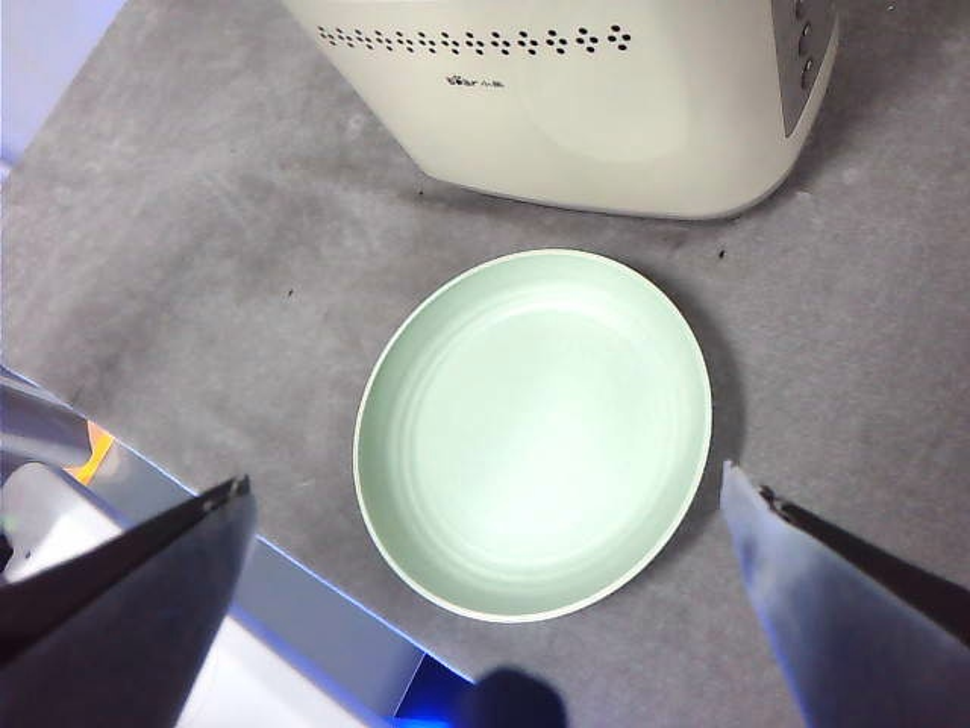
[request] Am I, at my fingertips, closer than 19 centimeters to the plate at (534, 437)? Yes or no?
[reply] no
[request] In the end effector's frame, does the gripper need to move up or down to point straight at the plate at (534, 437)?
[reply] down
